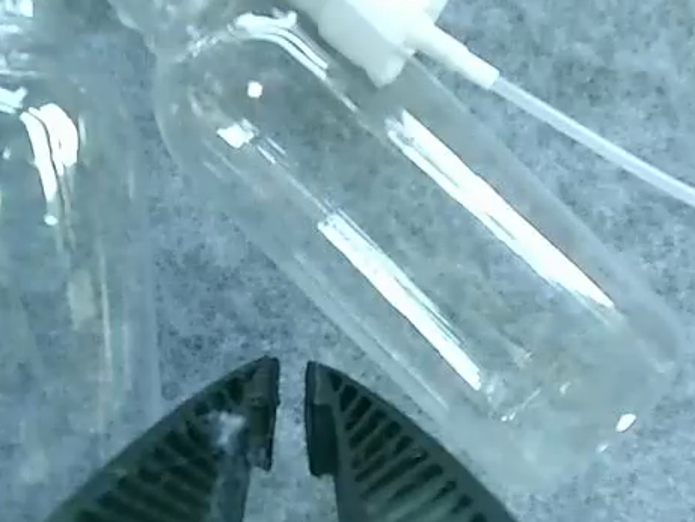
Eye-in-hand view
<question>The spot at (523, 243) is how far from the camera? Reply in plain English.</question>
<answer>The z-distance from the camera to the spot at (523, 243) is 14.2 centimetres.</answer>
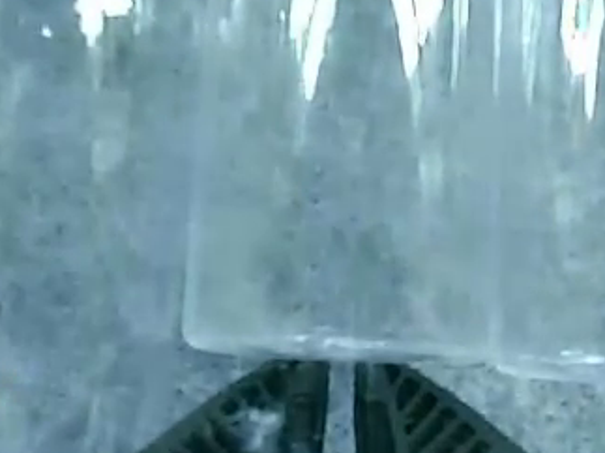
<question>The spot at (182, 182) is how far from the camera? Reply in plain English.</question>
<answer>The z-distance from the camera to the spot at (182, 182) is 13.9 centimetres.</answer>
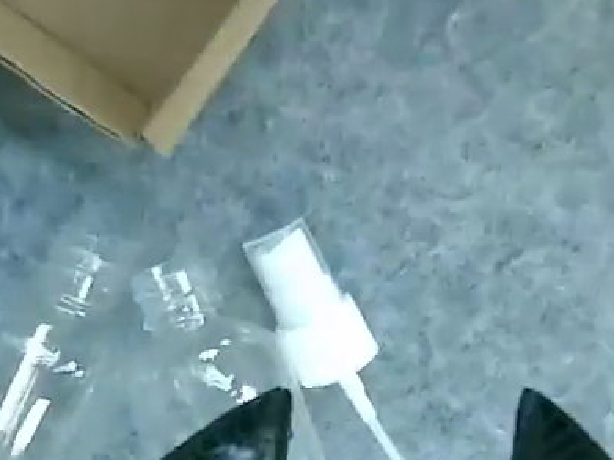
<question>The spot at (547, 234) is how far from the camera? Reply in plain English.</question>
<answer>The z-distance from the camera to the spot at (547, 234) is 19.3 centimetres.</answer>
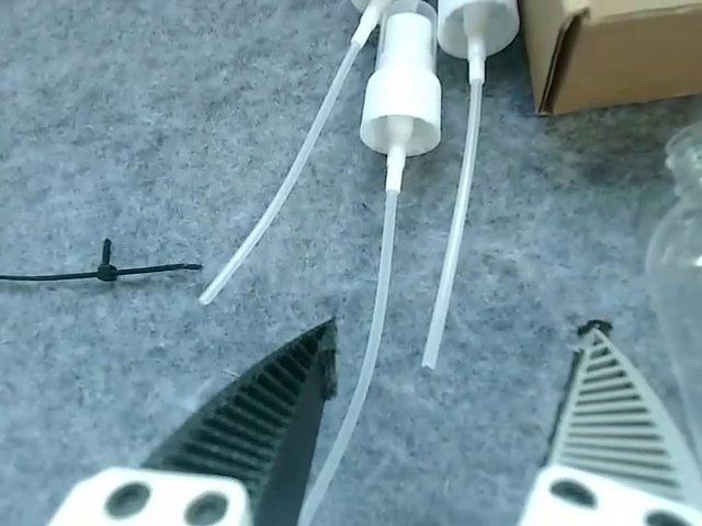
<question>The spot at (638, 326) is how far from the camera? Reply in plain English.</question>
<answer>The z-distance from the camera to the spot at (638, 326) is 12.7 centimetres.</answer>
